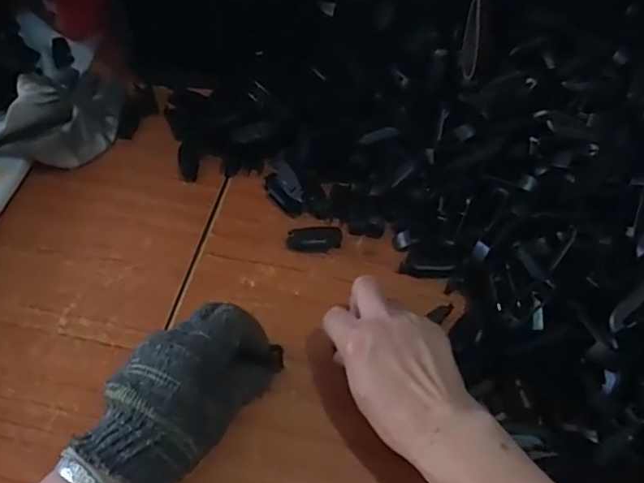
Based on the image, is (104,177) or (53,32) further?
(53,32)

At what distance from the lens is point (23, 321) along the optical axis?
47.1 centimetres

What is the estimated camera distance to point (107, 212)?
21.01 inches

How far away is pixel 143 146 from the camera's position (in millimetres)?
581

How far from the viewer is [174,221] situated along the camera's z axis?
53.4cm

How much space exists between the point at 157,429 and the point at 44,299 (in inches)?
7.76

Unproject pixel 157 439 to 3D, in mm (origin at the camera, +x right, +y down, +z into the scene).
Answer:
(-106, 127, 357)

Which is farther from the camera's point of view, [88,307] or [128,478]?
[88,307]

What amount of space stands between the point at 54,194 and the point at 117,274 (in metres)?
0.117

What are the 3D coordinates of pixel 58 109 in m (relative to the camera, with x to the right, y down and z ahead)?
(-0.253, -0.127, 0.533)

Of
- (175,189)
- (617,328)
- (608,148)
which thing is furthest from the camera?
(175,189)

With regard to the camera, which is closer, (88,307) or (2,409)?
(2,409)

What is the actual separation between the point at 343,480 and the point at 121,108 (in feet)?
1.425

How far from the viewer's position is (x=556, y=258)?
1.455ft

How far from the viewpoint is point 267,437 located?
1.383 ft

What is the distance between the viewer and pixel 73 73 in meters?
0.622

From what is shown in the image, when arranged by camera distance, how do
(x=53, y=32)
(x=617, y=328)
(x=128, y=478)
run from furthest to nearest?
1. (x=53, y=32)
2. (x=617, y=328)
3. (x=128, y=478)

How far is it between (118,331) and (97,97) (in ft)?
0.890

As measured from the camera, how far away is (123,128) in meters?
0.588

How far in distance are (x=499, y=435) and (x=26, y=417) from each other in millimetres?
346

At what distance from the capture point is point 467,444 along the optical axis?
1.089 ft

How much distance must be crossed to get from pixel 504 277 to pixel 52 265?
392 millimetres

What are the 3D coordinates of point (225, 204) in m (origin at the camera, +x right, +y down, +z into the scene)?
(-0.095, -0.036, 0.544)
